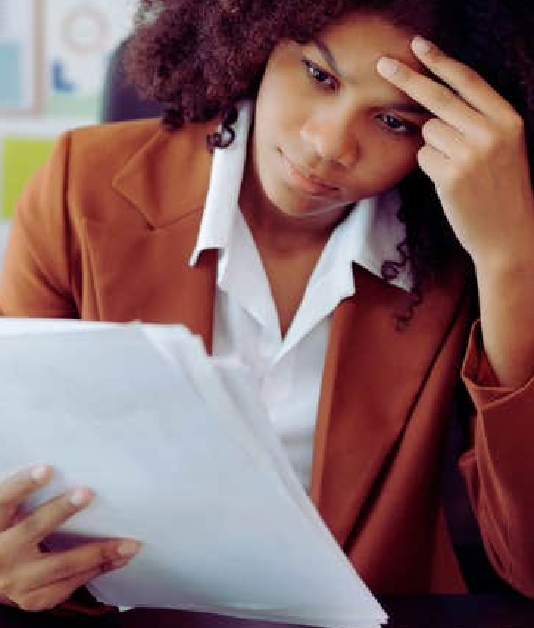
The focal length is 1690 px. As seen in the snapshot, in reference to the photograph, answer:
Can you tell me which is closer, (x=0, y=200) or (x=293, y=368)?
(x=293, y=368)

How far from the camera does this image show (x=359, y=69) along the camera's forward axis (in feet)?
4.03

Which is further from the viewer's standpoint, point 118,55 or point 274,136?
point 118,55

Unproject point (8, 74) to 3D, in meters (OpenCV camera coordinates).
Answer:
(-0.41, -0.38, 2.63)

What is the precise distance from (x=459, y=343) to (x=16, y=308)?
354mm

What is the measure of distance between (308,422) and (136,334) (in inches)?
21.3

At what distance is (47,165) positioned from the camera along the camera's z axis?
1.39 metres

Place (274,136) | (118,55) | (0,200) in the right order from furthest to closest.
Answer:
(0,200), (118,55), (274,136)

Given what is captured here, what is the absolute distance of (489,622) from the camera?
1069mm

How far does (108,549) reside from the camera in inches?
38.9

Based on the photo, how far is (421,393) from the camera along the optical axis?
1334 millimetres

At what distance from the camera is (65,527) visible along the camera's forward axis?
39.5 inches

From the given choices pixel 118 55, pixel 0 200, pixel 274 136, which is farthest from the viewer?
pixel 0 200

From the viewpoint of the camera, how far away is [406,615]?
3.55 ft

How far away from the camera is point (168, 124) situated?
143cm

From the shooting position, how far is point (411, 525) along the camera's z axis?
4.31 feet

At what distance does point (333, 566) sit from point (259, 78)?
0.53 metres

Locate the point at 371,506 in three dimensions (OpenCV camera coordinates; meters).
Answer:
(0.08, 0.15, 1.32)

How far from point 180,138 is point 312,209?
17cm

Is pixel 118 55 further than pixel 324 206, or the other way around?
pixel 118 55

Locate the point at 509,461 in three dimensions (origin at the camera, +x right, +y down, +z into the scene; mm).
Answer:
(169, 102, 1190)

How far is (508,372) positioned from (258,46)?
0.32 meters

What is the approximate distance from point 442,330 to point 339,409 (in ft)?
0.37
